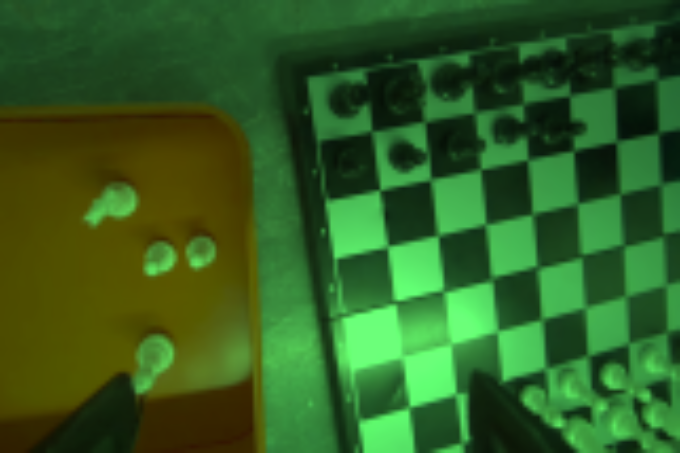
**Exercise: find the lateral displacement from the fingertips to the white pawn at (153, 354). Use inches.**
Should be 3.2 inches to the left.

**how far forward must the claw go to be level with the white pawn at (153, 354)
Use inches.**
Roughly 2.9 inches.

